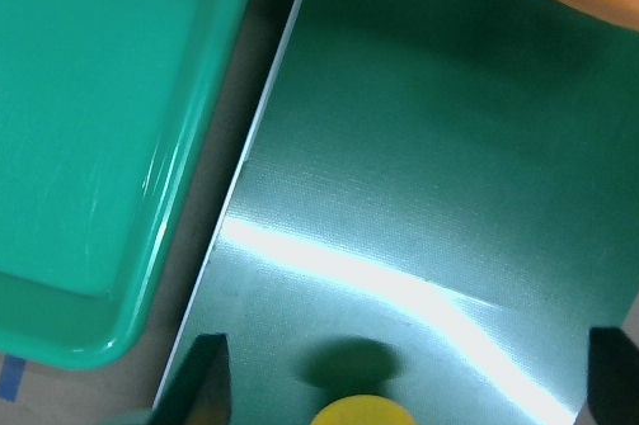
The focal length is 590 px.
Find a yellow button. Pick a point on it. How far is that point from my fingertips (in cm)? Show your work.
Where the fingertips would meet: pixel (404, 348), depth ~ 16.0 cm
Yellow button: pixel (353, 416), depth ~ 19.8 cm
Forward = object depth - fingertip depth = 19.8 - 16.0 = 3.8 cm
Right of the fingertips ~ -1.5 cm
Down from the fingertips ~ 3.8 cm
Straight-line distance = sqrt(forward**2 + right**2 + down**2) = sqrt(3.8**2 + (-1.5)**2 + 3.8**2) = 5.6 cm
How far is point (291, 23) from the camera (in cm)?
18.5
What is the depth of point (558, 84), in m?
0.19
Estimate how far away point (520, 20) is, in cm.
18.9
